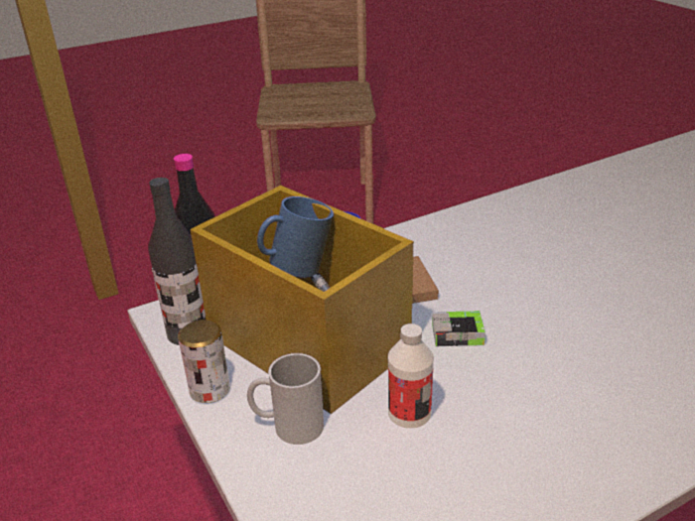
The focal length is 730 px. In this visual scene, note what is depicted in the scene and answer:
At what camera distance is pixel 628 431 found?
3.554ft

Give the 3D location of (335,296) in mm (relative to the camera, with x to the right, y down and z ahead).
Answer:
(-17, 50, 1028)

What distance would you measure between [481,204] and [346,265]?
54.1 centimetres

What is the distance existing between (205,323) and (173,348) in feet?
0.570

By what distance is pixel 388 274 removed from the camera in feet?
3.652

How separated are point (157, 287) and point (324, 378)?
34.1cm

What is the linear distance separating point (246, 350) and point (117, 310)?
1.423 meters

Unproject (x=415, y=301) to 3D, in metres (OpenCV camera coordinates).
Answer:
(0.127, 0.076, 1.365)

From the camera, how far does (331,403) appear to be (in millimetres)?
1120

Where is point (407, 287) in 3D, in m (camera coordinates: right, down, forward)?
(0.096, 0.043, 1.168)

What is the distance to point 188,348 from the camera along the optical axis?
3.603ft

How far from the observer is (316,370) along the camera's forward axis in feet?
3.516

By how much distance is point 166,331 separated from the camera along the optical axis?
4.231 feet

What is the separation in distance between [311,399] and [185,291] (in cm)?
32.1

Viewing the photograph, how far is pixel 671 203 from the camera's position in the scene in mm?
1655

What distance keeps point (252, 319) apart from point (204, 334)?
91 mm

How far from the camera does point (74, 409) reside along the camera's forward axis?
2109 mm

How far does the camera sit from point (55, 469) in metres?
1.920
